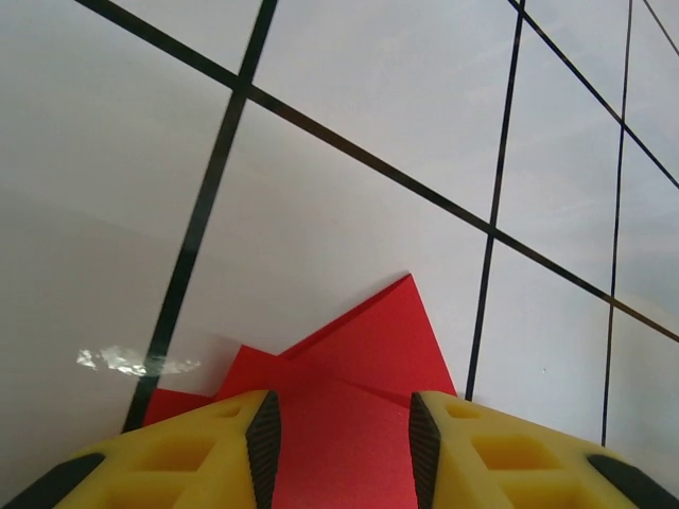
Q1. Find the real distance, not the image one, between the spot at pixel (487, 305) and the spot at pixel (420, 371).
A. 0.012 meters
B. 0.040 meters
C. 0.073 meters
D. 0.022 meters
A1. B

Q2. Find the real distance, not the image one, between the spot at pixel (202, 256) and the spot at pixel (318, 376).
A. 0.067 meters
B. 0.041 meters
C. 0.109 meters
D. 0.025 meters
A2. B

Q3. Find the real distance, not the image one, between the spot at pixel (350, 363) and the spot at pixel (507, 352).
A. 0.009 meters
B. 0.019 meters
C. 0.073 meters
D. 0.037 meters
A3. C

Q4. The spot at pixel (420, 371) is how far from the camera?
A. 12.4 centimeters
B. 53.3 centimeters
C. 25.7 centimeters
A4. A

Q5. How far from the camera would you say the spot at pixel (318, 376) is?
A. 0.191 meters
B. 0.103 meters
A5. B

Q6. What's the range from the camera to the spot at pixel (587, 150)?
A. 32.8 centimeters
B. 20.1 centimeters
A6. B

